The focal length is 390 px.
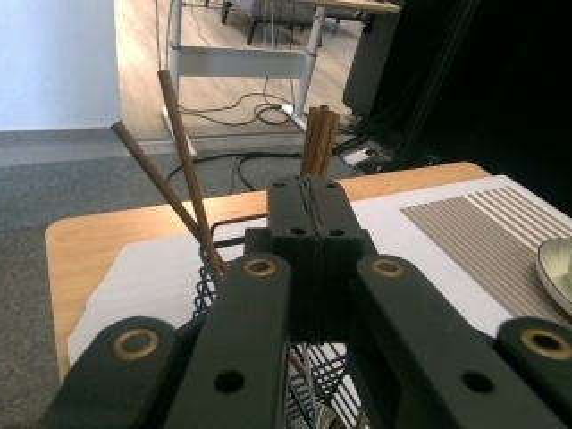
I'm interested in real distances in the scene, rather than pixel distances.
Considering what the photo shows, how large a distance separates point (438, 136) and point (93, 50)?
154.4 centimetres

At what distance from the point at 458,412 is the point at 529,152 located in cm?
170.3

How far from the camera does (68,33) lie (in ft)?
4.58

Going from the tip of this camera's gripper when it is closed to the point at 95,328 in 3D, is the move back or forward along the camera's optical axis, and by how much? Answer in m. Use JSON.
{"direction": "forward", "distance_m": 0.225}

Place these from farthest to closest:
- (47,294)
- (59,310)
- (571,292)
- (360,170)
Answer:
(360,170) > (47,294) > (571,292) > (59,310)

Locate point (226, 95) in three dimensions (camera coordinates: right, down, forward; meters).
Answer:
(-0.378, -0.748, 2.426)

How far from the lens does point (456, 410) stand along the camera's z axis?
1.83 inches

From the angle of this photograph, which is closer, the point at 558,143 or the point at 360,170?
the point at 558,143

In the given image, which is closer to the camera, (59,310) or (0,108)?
(59,310)

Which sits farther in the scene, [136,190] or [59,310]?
[136,190]

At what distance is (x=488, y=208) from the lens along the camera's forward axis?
65.0 centimetres

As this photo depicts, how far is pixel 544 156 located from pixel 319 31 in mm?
1245

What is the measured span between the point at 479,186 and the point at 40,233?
4.207ft

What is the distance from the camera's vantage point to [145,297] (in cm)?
37.5

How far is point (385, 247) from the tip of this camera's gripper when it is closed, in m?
0.42

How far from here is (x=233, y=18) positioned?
3869 millimetres

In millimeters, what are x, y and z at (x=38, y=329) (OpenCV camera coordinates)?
(-651, 303, 995)

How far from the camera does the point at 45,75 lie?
145.2 centimetres

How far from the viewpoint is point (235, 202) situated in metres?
0.54

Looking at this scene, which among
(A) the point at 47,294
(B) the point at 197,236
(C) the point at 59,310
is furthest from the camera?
(A) the point at 47,294

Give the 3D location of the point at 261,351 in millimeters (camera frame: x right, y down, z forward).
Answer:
(-4, 20, 56)

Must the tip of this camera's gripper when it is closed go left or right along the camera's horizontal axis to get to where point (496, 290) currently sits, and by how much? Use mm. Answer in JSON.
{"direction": "right", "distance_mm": 256}

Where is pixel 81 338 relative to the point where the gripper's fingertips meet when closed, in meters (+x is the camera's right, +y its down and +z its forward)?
(-0.183, 0.100, 0.214)

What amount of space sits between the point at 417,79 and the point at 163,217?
5.450 ft

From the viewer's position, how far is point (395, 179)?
0.70 m

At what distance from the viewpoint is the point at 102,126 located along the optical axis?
5.506ft

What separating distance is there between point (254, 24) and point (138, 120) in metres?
2.02
